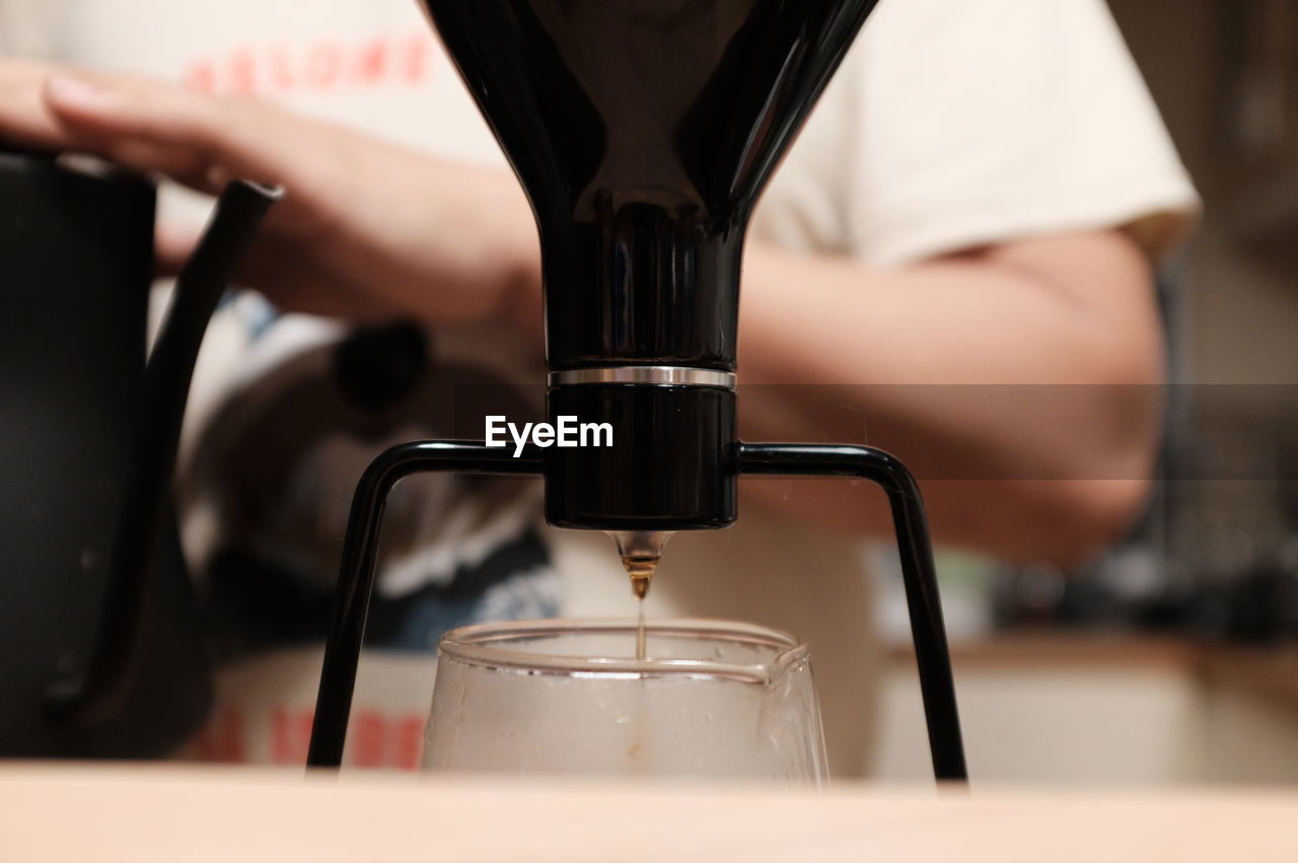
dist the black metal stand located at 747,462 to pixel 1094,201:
24 centimetres
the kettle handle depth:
47 centimetres
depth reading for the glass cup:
39 centimetres
